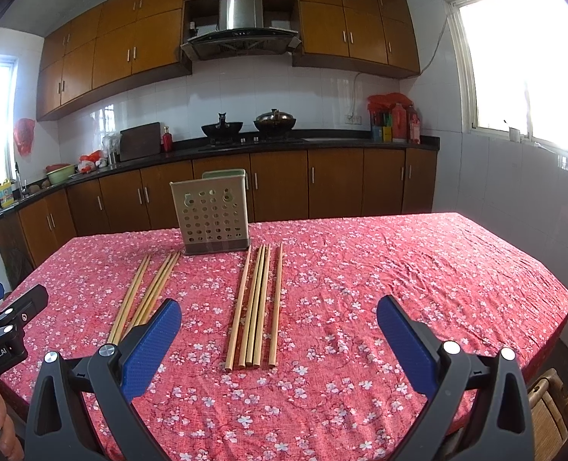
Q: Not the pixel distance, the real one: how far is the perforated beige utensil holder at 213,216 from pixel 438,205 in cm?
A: 199.1 cm
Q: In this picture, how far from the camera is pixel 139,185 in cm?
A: 136.9 cm
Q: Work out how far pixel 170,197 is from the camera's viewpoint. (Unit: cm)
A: 144.5 cm
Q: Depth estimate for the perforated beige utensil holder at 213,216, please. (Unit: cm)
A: 40.4 cm
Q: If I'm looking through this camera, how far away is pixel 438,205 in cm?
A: 173.2 cm
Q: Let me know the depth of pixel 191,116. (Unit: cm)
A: 175.1 cm
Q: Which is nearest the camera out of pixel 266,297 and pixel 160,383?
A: pixel 160,383
